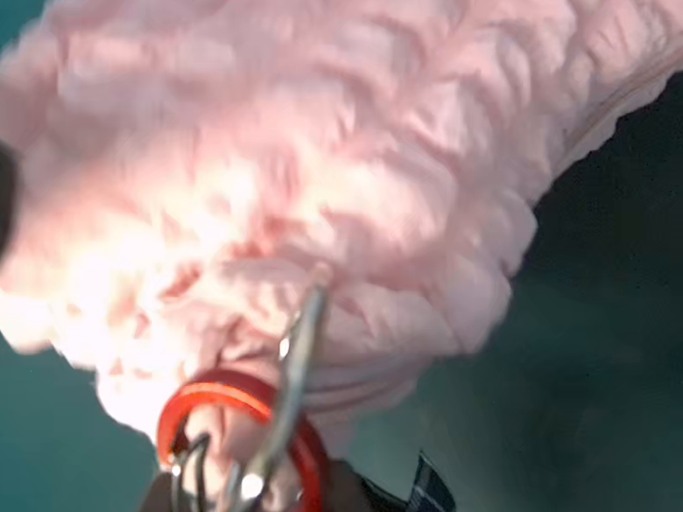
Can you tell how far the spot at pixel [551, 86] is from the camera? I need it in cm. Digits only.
14.3

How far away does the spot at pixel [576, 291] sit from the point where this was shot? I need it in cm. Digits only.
23.5

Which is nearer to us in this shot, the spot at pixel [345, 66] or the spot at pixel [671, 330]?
spot at pixel [345, 66]

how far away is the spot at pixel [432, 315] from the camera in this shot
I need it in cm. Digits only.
11.8

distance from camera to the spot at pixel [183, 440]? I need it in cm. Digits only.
9.0

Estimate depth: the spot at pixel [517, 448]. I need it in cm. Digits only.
23.3

